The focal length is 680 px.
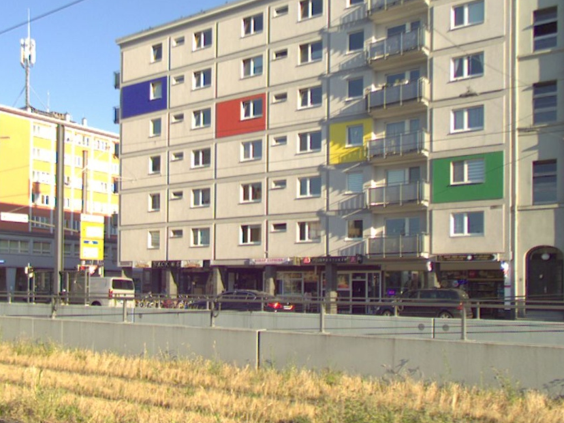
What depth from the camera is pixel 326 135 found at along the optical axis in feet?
144

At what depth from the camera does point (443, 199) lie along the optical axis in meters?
39.6

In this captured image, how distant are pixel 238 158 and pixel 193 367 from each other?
1473 inches

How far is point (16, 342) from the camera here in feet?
43.6

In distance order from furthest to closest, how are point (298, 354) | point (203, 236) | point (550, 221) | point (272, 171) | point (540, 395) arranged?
1. point (203, 236)
2. point (272, 171)
3. point (550, 221)
4. point (298, 354)
5. point (540, 395)

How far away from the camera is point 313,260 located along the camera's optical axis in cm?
4305

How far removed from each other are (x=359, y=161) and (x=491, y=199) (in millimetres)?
7865

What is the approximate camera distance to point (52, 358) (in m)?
11.5

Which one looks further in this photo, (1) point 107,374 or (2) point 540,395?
(1) point 107,374

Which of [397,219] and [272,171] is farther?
[272,171]

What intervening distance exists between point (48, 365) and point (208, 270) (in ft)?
131

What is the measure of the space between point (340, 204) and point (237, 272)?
1125 cm

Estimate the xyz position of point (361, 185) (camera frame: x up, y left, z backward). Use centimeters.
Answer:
(145, -461, -4240)

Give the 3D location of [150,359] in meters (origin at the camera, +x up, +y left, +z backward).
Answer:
(-2.44, 2.23, -11.24)

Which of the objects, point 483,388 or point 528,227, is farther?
point 528,227

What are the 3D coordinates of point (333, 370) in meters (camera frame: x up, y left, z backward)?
(-2.18, -0.71, -9.70)

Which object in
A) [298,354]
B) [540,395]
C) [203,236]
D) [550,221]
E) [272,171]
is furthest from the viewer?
[203,236]

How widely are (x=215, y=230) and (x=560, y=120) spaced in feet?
71.6

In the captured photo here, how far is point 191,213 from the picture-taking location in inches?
1926

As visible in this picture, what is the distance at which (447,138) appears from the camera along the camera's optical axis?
39.9 metres

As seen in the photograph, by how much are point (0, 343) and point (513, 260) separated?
30.1 metres

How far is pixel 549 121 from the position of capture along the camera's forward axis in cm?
3782

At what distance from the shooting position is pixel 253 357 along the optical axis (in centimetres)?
1041
